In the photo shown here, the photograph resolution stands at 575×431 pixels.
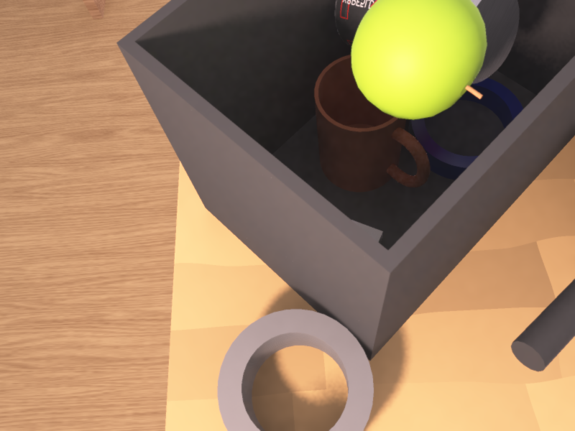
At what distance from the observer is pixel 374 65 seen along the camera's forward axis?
0.30 metres

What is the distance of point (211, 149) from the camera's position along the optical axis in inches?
12.96

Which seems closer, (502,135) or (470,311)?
(502,135)

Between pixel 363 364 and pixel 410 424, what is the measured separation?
0.230ft

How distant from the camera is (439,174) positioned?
502 mm

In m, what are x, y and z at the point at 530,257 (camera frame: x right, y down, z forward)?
(0.203, 0.035, 0.467)

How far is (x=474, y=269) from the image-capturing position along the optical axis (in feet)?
1.53

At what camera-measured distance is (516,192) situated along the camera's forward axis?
442 millimetres

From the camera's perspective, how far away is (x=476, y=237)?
43.6 centimetres

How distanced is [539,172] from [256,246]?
0.25 m

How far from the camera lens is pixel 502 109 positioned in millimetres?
510

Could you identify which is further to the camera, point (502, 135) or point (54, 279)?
point (54, 279)

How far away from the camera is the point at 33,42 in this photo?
1903 mm

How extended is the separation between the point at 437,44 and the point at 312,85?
220 millimetres

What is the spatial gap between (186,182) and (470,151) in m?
0.26

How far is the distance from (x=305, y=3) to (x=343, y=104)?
0.11 meters

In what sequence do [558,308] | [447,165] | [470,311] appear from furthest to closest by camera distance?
[447,165] > [470,311] > [558,308]

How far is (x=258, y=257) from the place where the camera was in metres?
0.49

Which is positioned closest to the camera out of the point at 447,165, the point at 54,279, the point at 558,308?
the point at 558,308

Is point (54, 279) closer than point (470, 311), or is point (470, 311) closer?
point (470, 311)

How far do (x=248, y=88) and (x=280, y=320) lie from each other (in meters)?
0.18

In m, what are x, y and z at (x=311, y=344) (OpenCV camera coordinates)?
(0.019, 0.102, 0.443)

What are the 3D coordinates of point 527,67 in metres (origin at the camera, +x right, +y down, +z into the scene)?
(0.219, -0.135, 0.512)
